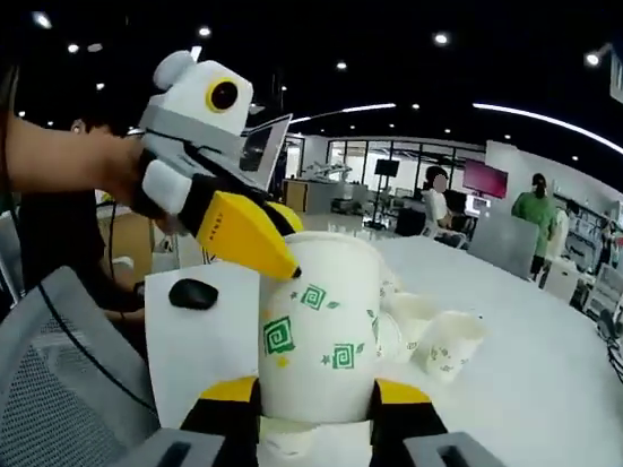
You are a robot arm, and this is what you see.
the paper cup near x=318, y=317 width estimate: 5 cm
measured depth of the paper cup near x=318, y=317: 10 cm
